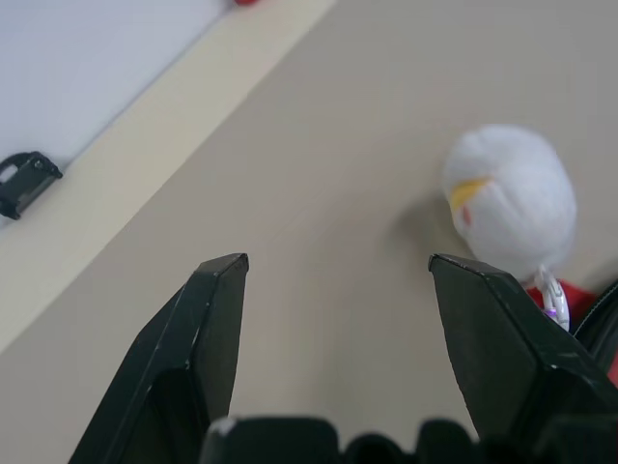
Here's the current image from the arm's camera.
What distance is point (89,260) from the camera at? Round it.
34cm
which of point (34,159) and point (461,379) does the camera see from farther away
Point (34,159)
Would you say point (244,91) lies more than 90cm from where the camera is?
Nope
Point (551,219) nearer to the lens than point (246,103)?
Yep
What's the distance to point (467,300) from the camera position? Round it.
8cm
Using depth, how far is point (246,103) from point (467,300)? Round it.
32cm
